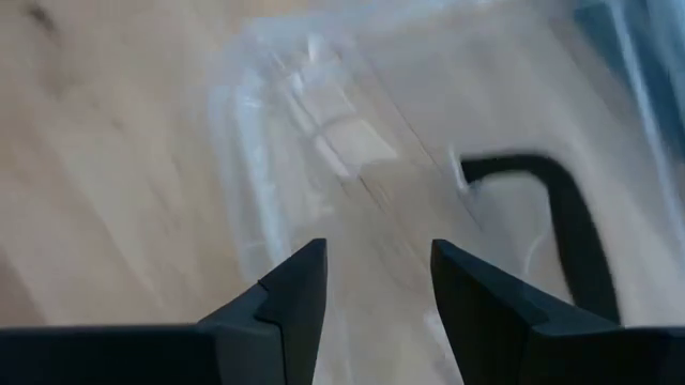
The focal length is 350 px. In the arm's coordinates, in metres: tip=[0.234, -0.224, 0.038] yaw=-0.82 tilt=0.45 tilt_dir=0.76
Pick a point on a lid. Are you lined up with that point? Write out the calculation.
Lid: pixel (322, 140)
Going straight down, the gripper lands at: (373, 245)
Error right in the image ≈ -0.022 m
Error up in the image ≈ 0.047 m
Image right, in the arm's axes = (cos(yaw), sin(yaw)) = (cos(-0.82), sin(-0.82)) = (0.682, -0.731)
Image up, in the arm's axes = (-sin(yaw), cos(yaw)) = (0.731, 0.682)
Move = error right × image right + error up × image up = -0.022 × (0.682, -0.731) + 0.047 × (0.731, 0.682) = (0.019, 0.048) m
Goal = tip + move = (0.234, -0.224) + (0.019, 0.048) = (0.253, -0.176) m
Length of the move = √(0.019² + 0.048²) = 0.052 m
Lined up (within 0.02 m)? 0.052 ≥ 0.02, so no
